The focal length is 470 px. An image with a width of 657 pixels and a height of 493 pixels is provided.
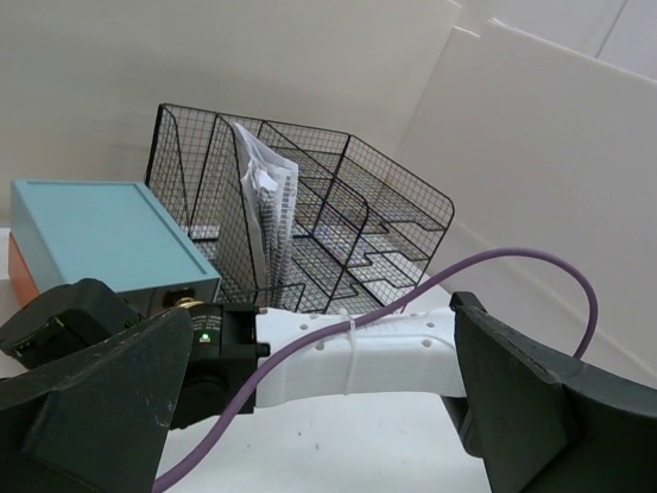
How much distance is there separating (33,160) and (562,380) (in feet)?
2.64

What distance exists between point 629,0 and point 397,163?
0.95 metres

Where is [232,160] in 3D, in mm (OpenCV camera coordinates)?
(-148, -131, 725)

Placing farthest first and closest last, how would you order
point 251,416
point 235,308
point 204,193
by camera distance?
1. point 204,193
2. point 251,416
3. point 235,308

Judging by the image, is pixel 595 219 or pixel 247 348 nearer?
pixel 247 348

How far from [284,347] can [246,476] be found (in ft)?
0.84

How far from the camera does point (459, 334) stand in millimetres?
140

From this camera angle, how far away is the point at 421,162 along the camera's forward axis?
1.12 m

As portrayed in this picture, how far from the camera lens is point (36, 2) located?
607mm

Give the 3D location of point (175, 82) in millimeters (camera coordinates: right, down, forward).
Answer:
(-248, -265, 764)

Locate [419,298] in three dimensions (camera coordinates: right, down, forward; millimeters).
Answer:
(196, 112, 989)

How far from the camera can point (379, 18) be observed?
3.039 ft

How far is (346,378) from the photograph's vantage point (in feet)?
1.16

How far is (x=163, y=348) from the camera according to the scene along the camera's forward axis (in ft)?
0.41

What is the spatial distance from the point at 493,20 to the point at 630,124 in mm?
371

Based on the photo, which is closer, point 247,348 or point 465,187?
point 247,348

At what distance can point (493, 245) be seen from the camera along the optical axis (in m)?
0.99

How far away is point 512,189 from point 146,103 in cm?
70.8

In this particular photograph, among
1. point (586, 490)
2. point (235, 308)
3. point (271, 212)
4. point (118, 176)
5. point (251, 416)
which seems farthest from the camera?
point (118, 176)

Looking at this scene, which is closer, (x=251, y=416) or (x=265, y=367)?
(x=265, y=367)

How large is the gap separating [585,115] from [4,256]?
3.233 feet

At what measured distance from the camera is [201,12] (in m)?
0.73

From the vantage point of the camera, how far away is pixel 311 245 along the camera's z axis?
1.02 meters
